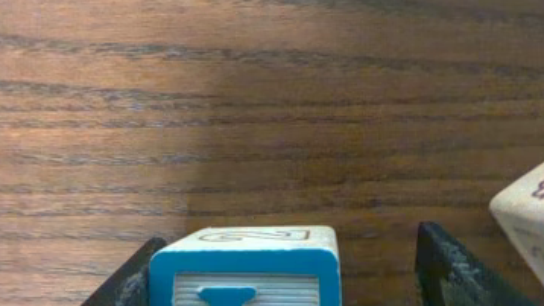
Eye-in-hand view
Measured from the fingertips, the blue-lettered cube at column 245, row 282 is 2.3 centimeters away.
